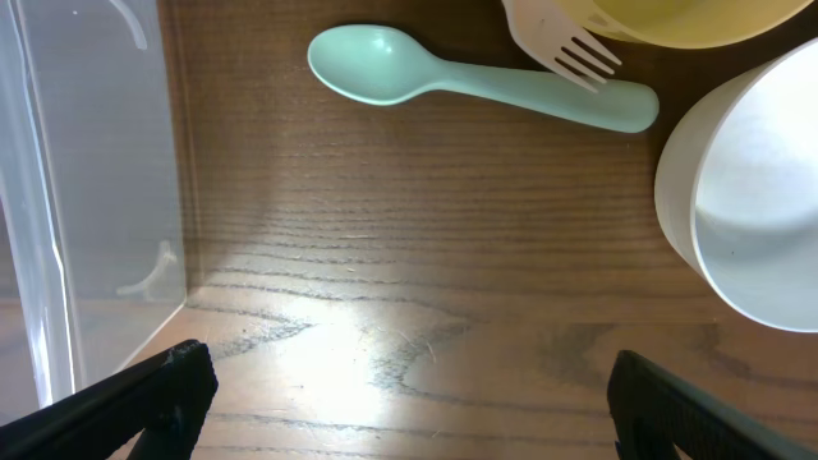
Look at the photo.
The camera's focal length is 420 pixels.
Suppose the robot wants the fork near <546, 31> to leave its view as fast as possible. Should it rotate the camera right or left?
a) right b) left
Answer:
b
If you listed the objects in the order a Hebrew reader scans a line, which comes last, the pale green spoon near <371, 61> or the fork near <546, 31>?
a) the pale green spoon b) the fork
Answer:
a
If a crop mistakenly cut the part of the white bowl near <736, 174> out of the photo, which half was kept, left or right?
a) right b) left
Answer:
b
